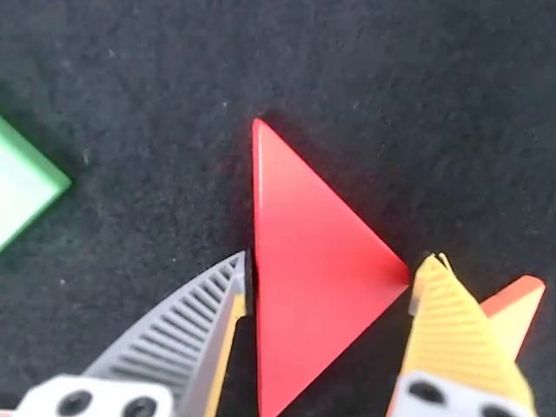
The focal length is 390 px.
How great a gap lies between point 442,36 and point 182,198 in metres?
0.079

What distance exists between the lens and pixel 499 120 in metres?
0.109

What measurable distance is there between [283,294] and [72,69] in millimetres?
78

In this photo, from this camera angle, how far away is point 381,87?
103 mm

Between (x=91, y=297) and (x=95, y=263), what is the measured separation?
10 mm

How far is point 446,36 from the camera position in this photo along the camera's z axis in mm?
101

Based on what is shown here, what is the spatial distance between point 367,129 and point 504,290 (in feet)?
0.231

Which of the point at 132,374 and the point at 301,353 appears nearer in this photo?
the point at 132,374

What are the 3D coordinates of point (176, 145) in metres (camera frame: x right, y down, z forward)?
(-0.023, -0.015, 0.101)

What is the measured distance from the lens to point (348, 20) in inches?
3.83

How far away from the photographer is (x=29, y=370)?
0.373ft

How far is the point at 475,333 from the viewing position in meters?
0.088

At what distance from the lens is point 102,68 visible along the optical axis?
0.094 meters

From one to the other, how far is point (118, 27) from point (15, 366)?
0.317 ft

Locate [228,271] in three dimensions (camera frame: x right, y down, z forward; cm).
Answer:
(-1.1, 1.8, 10.8)

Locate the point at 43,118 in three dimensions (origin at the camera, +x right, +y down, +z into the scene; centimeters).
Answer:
(-5.4, -2.0, 9.5)

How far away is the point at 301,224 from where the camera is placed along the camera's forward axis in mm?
107

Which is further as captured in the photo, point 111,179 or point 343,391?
point 343,391

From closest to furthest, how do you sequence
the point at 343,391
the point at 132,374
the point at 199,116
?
the point at 132,374, the point at 199,116, the point at 343,391

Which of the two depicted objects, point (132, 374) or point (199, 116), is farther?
point (199, 116)

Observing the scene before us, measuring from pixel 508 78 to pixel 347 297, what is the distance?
0.074 m

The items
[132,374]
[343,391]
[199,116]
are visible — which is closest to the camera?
[132,374]

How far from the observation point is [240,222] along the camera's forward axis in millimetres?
109
